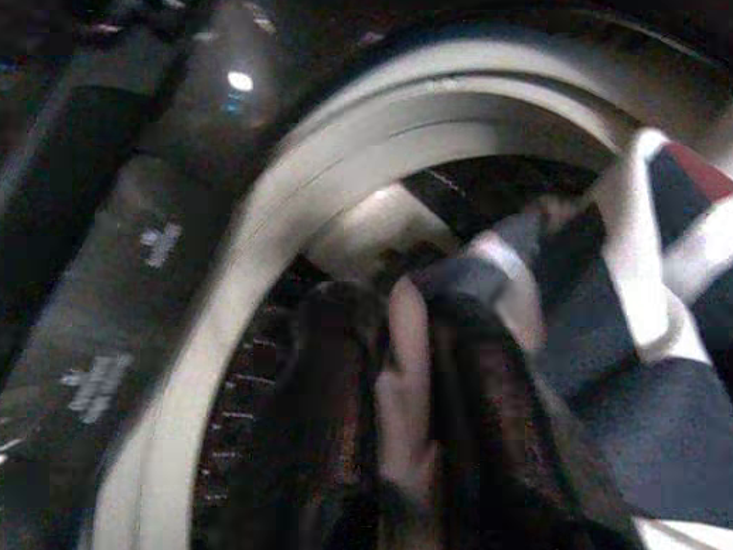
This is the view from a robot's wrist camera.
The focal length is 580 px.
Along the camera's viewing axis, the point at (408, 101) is forty centimetres out.
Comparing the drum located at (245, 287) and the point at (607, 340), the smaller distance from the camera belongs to the point at (607, 340).
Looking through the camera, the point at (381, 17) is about thirty-six centimetres away.
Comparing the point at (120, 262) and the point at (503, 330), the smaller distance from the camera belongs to the point at (503, 330).
